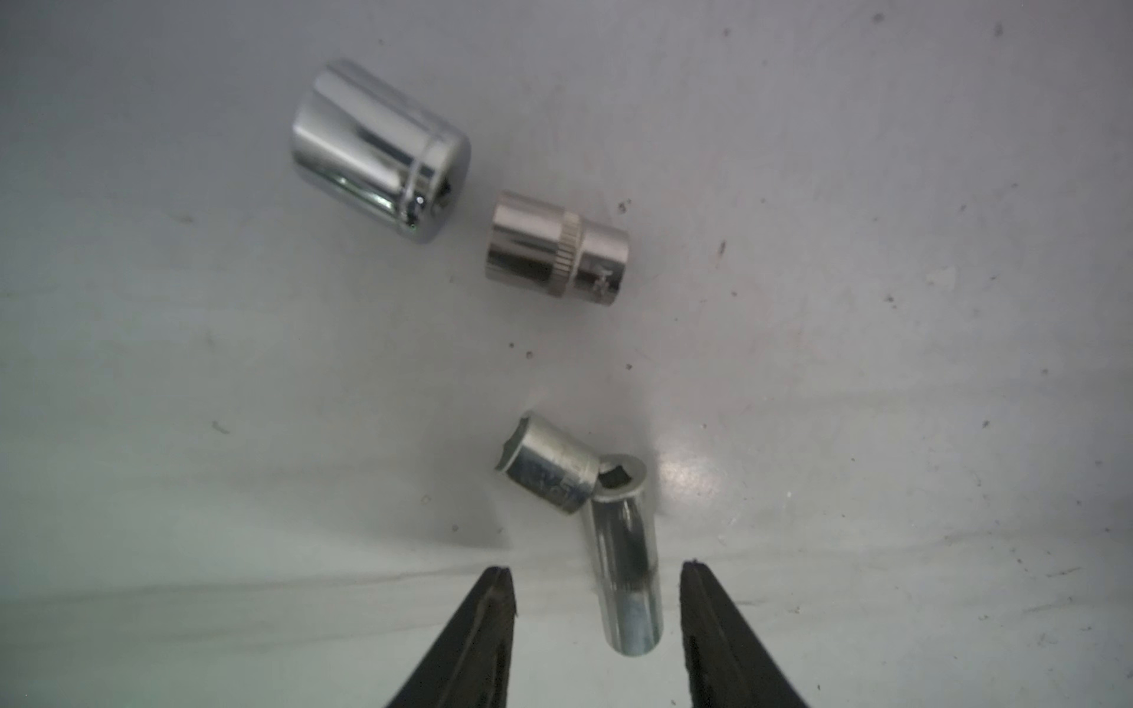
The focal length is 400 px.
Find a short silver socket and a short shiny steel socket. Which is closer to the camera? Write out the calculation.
Short silver socket: at (549, 463), depth: about 9.0 cm
Short shiny steel socket: at (375, 151), depth: about 6.4 cm
Depths: 6.4 < 9.0
Answer: short shiny steel socket
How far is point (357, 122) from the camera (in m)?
0.063
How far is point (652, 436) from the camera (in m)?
0.102
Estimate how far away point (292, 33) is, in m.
0.067
